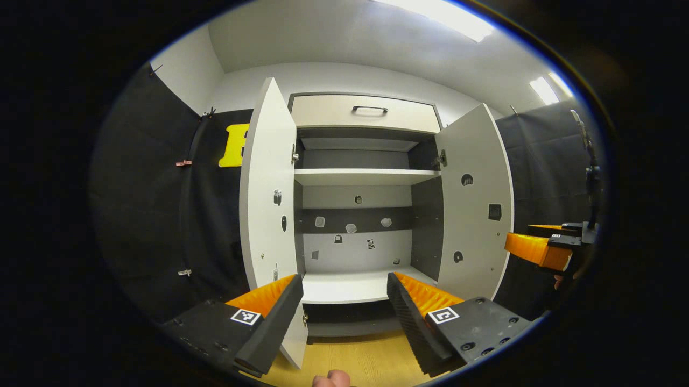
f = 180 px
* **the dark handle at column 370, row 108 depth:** 49 centimeters
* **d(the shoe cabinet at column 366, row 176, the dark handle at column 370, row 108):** 26 centimeters
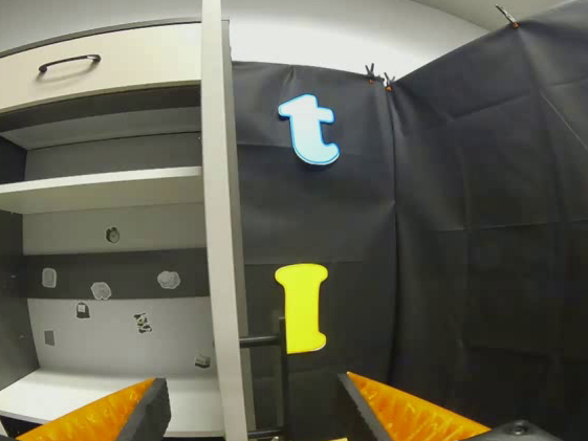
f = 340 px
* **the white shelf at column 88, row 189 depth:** 42 centimeters
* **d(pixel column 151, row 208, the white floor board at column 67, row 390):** 46 centimeters
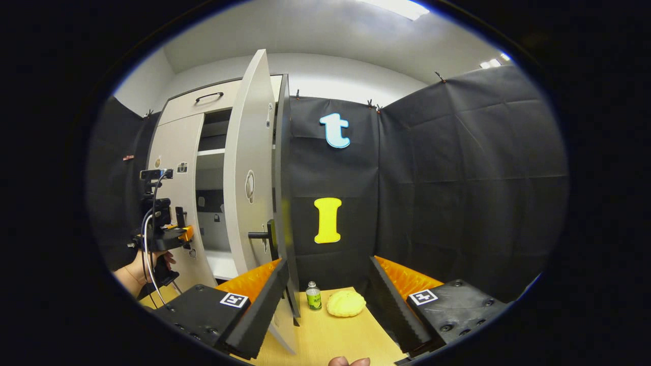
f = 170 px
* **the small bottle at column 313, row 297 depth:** 54 centimeters
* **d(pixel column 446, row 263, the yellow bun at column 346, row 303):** 49 centimeters
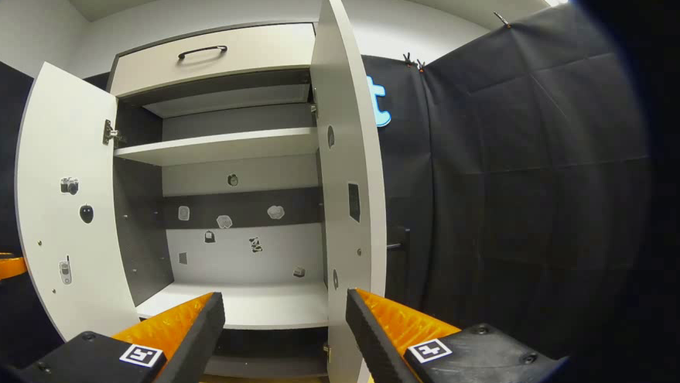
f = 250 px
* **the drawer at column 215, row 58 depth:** 38 centimeters
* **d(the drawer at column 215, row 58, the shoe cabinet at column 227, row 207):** 45 centimeters
